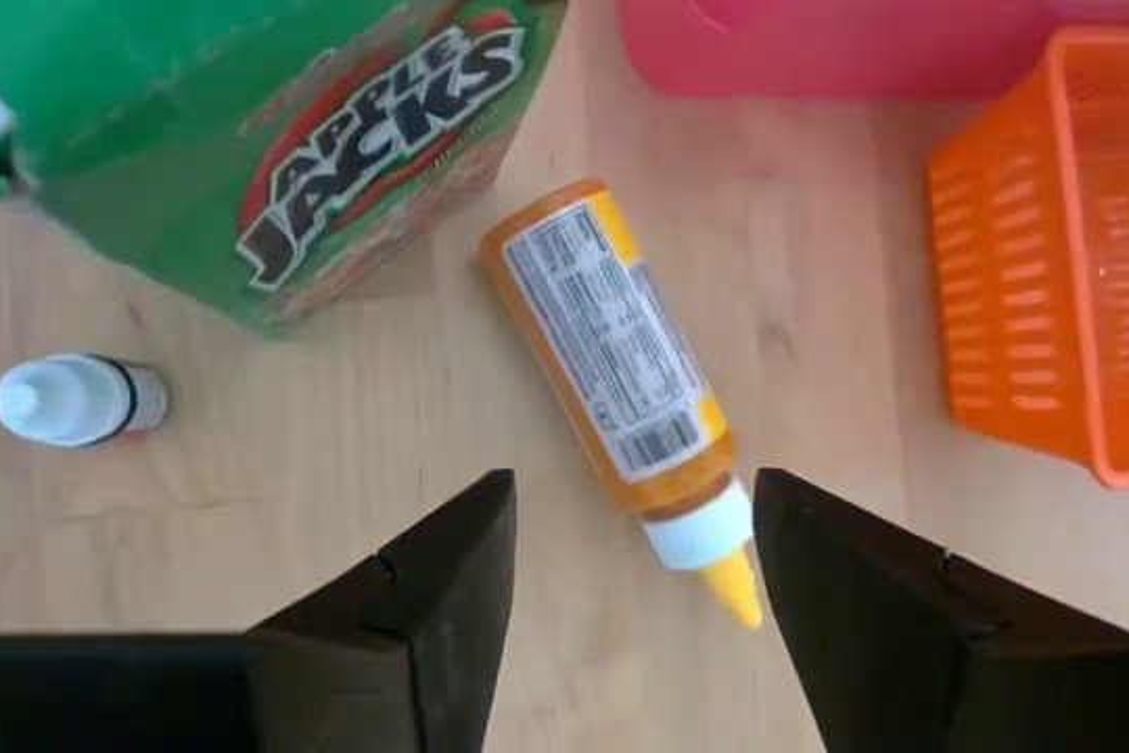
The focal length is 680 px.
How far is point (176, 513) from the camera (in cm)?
16.1
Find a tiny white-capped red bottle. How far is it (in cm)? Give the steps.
Position in the image: (74, 398)
Opposite edges: (80, 354), (80, 446)
Span in the image = 446 - 354 = 92 px
Actual span ≈ 1.7 cm
Distance from the camera = focal length · actual span / span in the image = 680 · 1.7 / 92 = 12.6 cm
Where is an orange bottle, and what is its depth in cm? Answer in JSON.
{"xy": [561, 260], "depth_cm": 15.4}
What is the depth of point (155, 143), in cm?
6.1
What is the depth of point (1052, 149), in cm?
16.6
